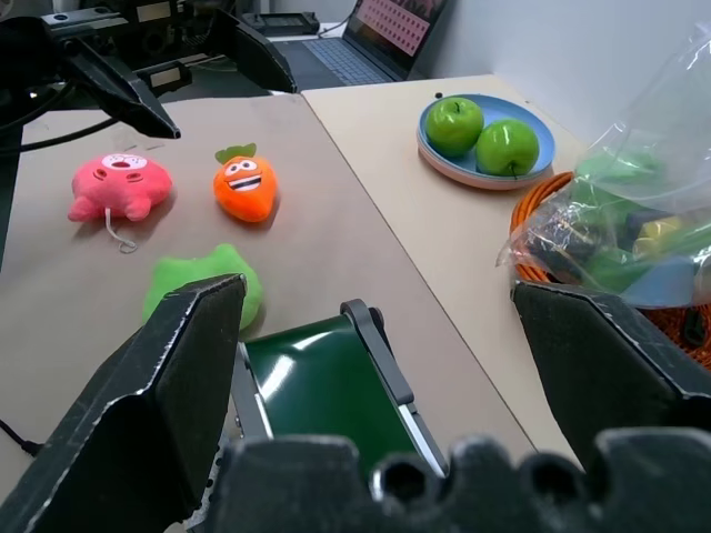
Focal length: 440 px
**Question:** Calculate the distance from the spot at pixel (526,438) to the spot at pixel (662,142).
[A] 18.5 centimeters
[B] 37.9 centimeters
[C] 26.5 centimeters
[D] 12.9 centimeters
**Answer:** [C] 26.5 centimeters

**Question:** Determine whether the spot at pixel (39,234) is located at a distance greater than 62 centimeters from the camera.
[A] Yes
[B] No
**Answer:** [B] No

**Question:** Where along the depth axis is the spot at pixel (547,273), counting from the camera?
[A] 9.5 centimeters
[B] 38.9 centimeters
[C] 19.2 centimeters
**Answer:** [B] 38.9 centimeters

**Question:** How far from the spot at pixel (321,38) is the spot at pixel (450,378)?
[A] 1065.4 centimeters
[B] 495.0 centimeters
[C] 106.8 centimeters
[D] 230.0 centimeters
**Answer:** [C] 106.8 centimeters

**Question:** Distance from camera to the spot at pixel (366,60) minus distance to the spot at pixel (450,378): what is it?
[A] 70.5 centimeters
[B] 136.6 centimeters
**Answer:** [A] 70.5 centimeters

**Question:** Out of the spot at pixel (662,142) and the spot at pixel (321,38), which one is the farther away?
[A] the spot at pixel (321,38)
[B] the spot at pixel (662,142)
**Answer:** [A] the spot at pixel (321,38)

